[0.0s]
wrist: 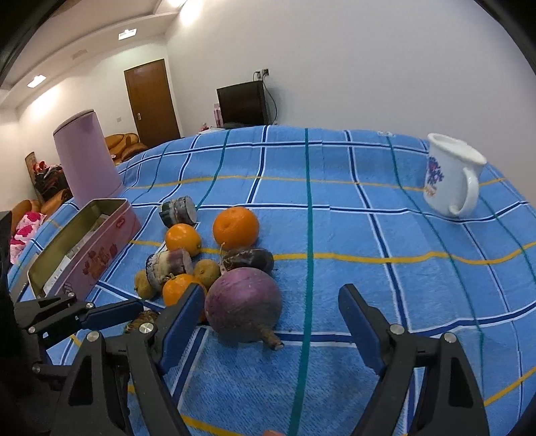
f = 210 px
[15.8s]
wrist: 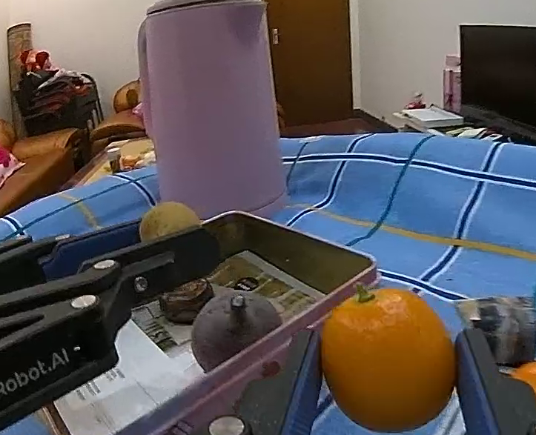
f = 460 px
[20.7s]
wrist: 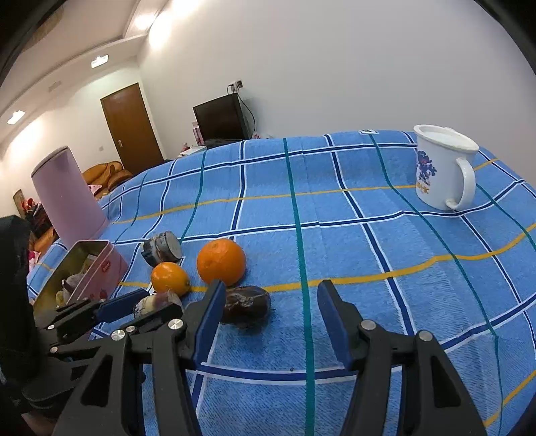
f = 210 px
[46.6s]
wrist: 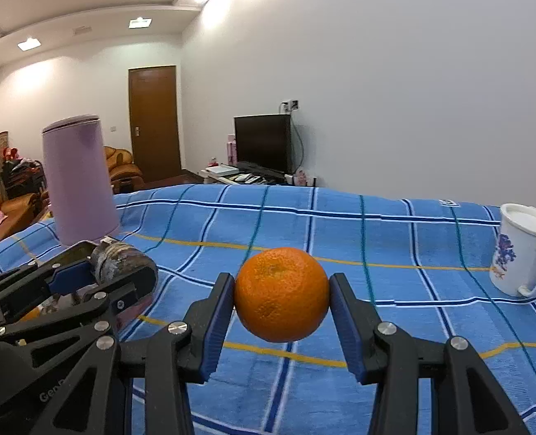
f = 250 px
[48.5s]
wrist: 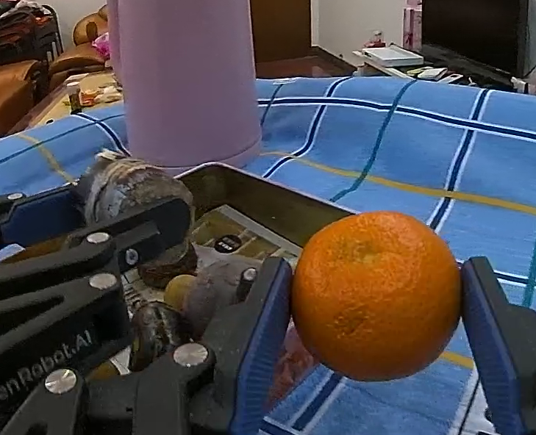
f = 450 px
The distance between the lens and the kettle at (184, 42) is 0.360m.
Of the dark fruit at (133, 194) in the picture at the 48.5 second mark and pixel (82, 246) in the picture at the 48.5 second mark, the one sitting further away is the dark fruit at (133, 194) in the picture at the 48.5 second mark.
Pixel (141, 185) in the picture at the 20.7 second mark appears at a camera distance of 0.375m.
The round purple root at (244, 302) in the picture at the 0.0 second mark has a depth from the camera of 0.112m.
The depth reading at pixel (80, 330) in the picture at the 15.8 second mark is 0.103m.
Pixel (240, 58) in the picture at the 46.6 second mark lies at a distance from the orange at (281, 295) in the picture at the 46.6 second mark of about 2.721m.
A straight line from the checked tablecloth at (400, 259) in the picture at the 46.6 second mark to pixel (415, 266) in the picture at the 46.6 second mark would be 0.025m long.
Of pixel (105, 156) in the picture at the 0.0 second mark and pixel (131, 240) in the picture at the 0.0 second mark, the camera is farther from pixel (105, 156) in the picture at the 0.0 second mark.
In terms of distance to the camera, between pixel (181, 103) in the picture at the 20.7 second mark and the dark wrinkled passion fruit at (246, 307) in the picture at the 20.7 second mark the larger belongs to pixel (181, 103) in the picture at the 20.7 second mark.
